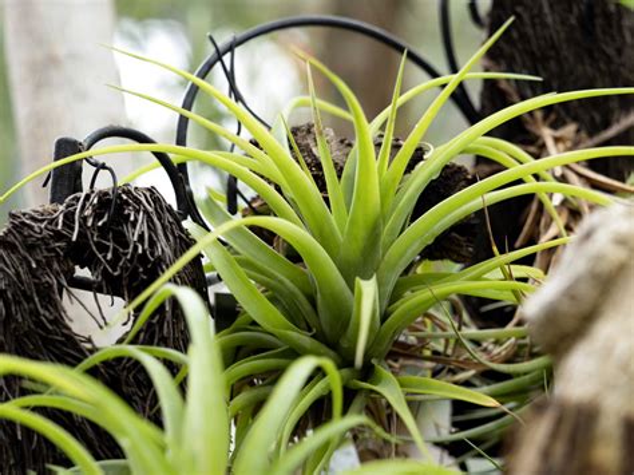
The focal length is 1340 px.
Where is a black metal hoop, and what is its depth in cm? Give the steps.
Position in the image: (312, 23)
Opposite edges: (197, 74), (416, 52)
Apparent size = sqrt((416 - 197)^2 + (74 - 52)^2) = 220 px
True size: about 17.0 cm
Distance from the camera = focal length * true size / apparent size = 1340 * 17.0 / 220 = 103.5 cm
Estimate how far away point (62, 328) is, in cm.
74.1
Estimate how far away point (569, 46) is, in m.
1.113
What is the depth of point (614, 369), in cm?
58.8
